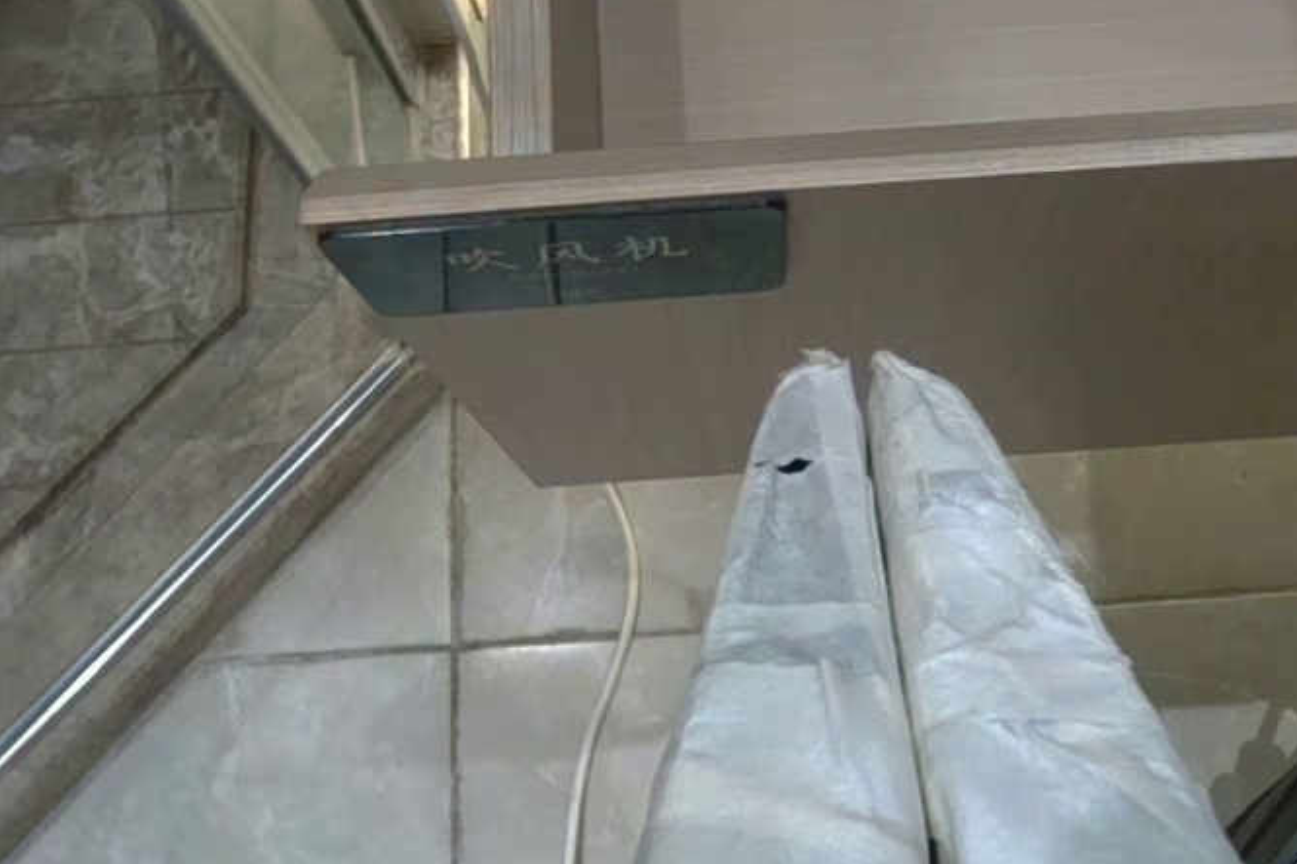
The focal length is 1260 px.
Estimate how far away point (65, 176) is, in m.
0.716
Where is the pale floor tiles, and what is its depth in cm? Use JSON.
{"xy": [279, 833], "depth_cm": 63.0}
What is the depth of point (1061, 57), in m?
0.477
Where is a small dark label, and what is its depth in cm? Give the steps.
Pixel: (560, 256)
Opposite edges: (348, 273), (786, 242)
Size in the image = √((786 - 348)² + (273 - 242)²) = 439 px
True size ≈ 9.4 cm
Distance from the camera = focal length · true size / size in the image = 1260 · 9.4 / 439 = 27.0 cm
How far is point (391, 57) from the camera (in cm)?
68.0
